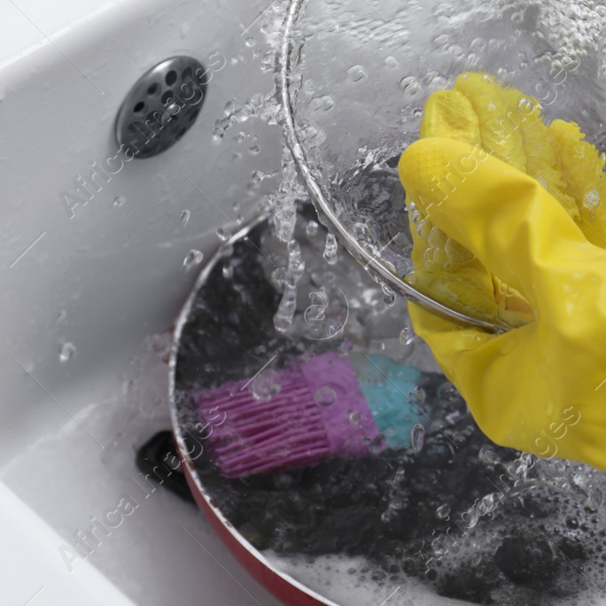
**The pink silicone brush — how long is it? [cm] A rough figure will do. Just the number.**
10

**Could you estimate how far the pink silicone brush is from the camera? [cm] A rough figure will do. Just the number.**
65

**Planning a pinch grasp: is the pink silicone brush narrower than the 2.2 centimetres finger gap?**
No

